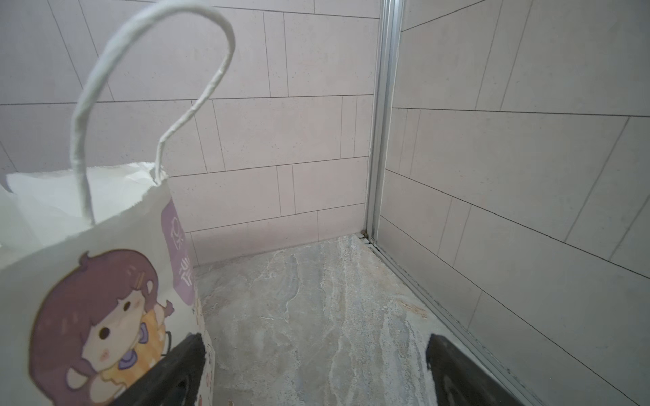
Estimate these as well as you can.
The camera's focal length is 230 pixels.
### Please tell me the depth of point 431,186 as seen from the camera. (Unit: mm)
455 mm.

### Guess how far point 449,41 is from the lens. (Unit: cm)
37.2 cm.

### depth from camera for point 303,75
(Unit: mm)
471 mm.

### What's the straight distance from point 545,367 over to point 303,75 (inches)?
23.6 in.

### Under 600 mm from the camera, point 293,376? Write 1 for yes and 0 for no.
1

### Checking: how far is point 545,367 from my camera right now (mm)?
312 mm.

